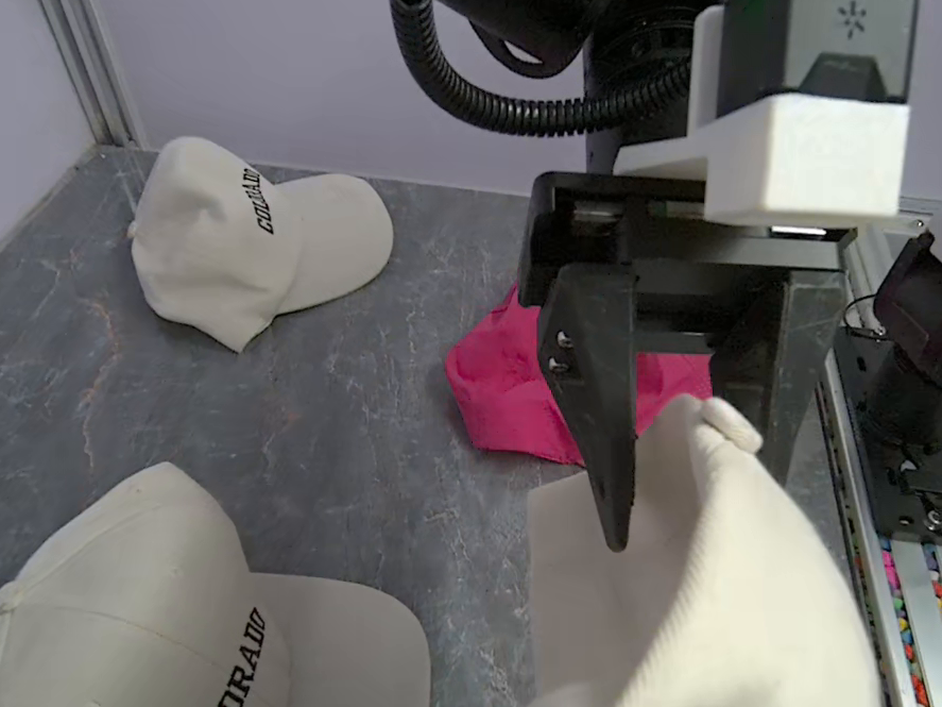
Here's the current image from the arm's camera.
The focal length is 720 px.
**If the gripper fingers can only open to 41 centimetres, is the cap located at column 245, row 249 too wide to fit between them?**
No.

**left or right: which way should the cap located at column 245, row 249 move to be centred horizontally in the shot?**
right

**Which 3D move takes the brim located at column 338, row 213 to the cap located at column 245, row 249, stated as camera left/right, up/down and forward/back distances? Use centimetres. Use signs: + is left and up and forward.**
(+5.5, -4.7, -7.1)

